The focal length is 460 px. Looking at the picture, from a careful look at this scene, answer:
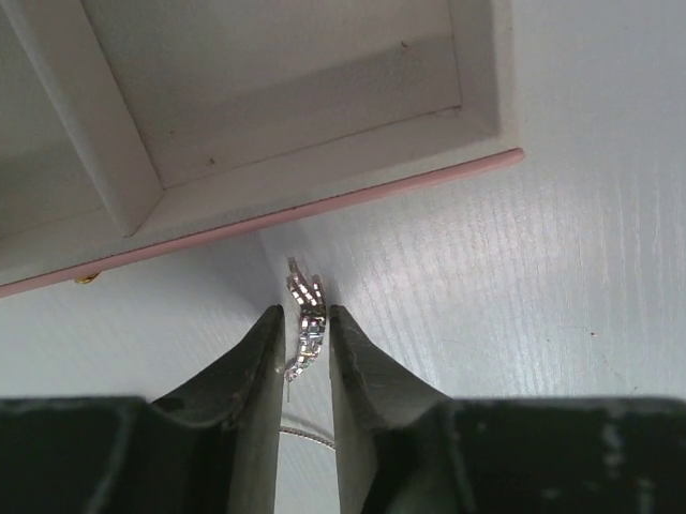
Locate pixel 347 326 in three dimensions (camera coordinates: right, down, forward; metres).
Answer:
(0.001, 0.018, 0.122)

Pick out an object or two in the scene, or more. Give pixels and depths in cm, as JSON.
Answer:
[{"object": "pink compartment tray", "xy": [177, 244], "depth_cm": 10.1}, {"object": "small sparkling silver earring", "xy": [307, 321], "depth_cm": 15.1}]

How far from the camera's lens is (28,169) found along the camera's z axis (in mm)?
114

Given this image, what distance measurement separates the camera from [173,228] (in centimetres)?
10.0

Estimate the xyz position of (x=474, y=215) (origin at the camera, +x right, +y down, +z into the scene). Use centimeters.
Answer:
(3.8, -1.2, 13.8)

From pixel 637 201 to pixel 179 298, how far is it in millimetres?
142

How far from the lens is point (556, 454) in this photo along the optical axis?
3.2 centimetres

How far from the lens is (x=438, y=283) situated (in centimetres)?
14.9

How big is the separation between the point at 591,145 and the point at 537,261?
0.124 ft

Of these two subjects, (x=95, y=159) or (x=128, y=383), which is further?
(x=128, y=383)

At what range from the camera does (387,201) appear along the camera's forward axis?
0.437 feet

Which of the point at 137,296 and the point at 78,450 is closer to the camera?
the point at 78,450

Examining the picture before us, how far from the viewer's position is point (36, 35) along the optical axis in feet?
0.27

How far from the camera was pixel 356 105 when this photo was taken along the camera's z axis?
0.375ft

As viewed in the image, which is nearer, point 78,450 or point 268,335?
point 78,450

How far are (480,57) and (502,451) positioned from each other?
0.09 m

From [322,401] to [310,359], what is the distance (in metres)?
0.02

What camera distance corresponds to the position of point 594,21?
0.375ft
